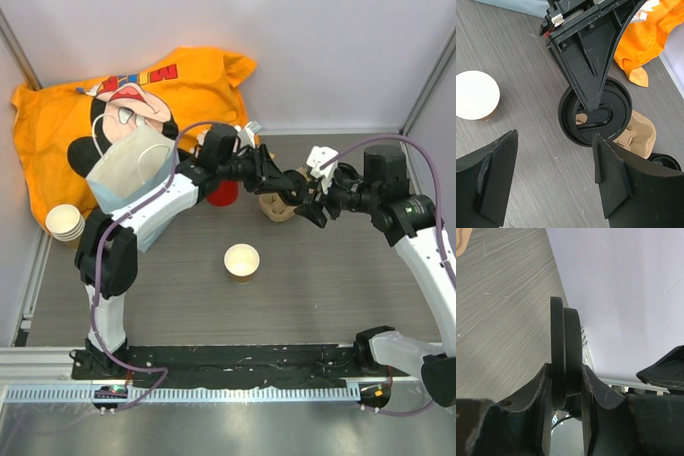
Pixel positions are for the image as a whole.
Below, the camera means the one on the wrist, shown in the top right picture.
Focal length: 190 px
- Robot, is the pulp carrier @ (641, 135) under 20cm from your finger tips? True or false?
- false
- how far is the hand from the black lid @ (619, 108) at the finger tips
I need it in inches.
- 3.8in
